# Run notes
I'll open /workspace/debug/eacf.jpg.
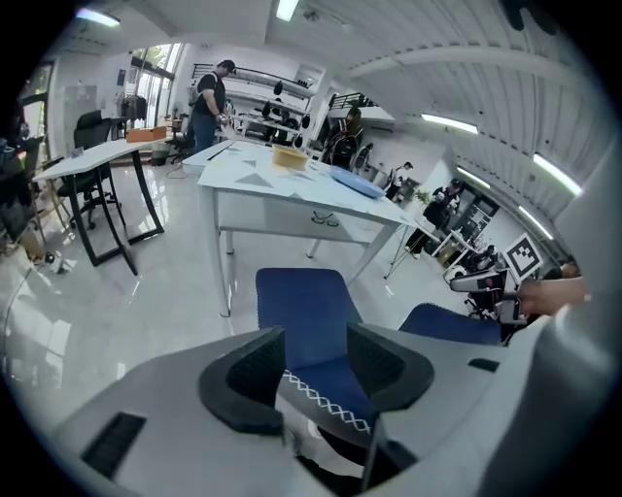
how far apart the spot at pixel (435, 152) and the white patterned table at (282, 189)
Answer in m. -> 5.02 m
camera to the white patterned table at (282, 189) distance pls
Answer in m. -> 0.28 m
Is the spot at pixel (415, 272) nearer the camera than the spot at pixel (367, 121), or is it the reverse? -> the spot at pixel (415, 272)
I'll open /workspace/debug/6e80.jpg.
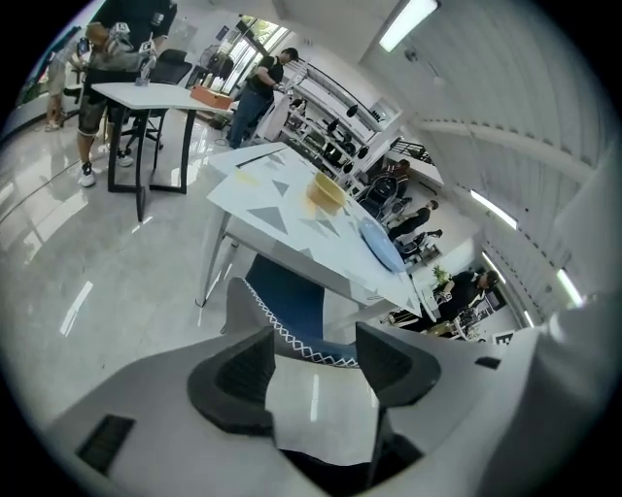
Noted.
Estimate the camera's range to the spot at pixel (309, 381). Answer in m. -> 0.76 m
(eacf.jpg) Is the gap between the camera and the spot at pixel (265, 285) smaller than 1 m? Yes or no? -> yes
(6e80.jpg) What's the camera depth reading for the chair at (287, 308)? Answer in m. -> 0.55 m
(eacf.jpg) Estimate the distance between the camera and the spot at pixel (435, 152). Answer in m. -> 2.86 m
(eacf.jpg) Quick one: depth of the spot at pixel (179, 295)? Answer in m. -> 0.68 m
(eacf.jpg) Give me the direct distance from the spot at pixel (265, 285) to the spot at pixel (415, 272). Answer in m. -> 2.27 m
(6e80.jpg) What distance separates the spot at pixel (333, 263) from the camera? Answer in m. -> 0.29 m
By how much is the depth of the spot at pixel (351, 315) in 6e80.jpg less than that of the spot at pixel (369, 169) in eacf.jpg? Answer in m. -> 4.08 m
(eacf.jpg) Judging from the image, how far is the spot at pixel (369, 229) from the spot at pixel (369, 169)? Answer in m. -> 3.74 m
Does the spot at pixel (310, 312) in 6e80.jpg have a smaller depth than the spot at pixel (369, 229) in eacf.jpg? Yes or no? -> yes
